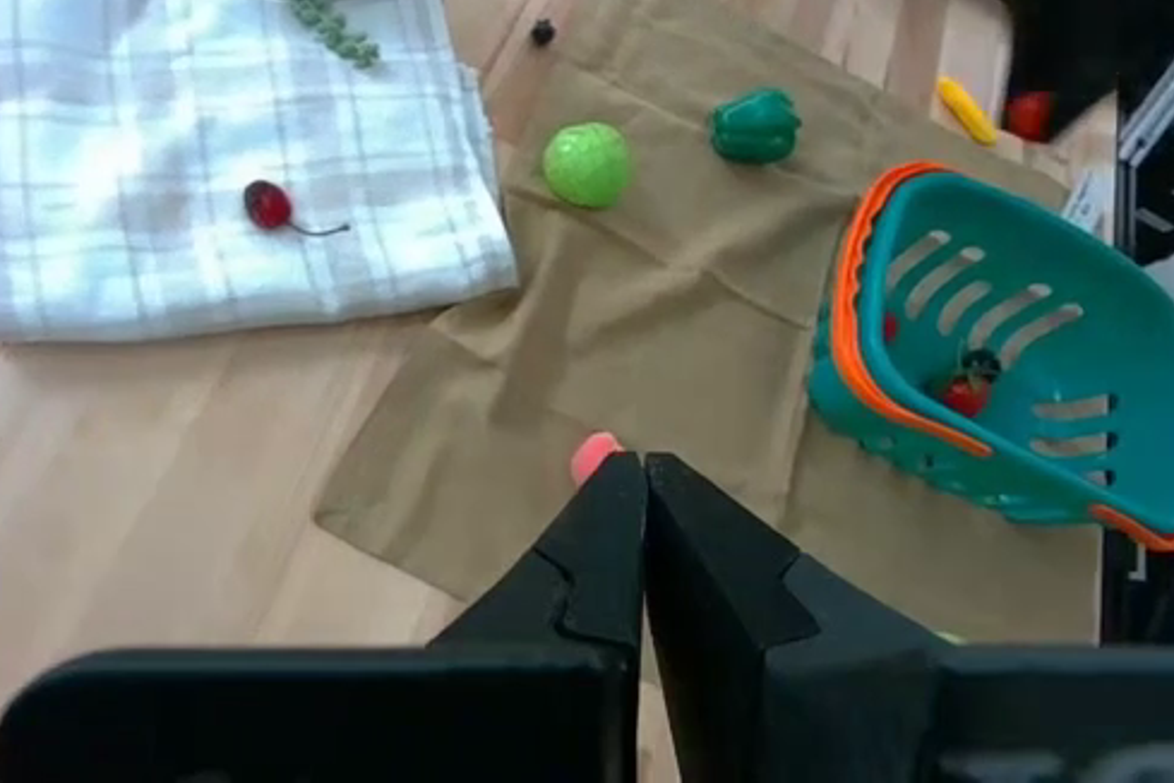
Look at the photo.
1. The white cloth at pixel (154,97) is smaller than the green pepper at pixel (752,123) in real life: false or true?
false
2. If the robot shifts sideways to the camera's left, does it go away from or toward the white cloth at pixel (154,97)?
toward
3. In a horizontally flipped print of this photo, which half, right or left, should you tell a friend to check for the white cloth at pixel (154,97)?
right
4. Which would you need a bigger bag to carry, the green pepper at pixel (752,123) or the white cloth at pixel (154,97)?
the white cloth
5. If a reach ended at the green pepper at pixel (752,123) instead of the red cherry at pixel (267,198), which way must the arm go to fix it, left or right?
left
